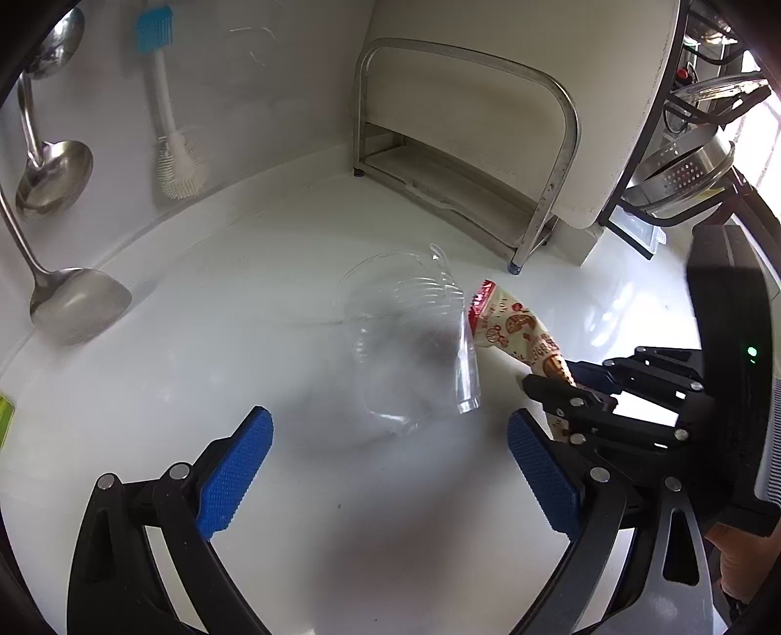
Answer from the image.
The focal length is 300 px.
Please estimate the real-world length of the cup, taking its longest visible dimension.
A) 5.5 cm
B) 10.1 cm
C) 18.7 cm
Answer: B)
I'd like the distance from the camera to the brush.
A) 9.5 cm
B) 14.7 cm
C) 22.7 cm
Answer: B)
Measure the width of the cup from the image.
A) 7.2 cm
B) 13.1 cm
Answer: A)
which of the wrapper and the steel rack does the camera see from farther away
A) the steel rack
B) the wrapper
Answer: A)
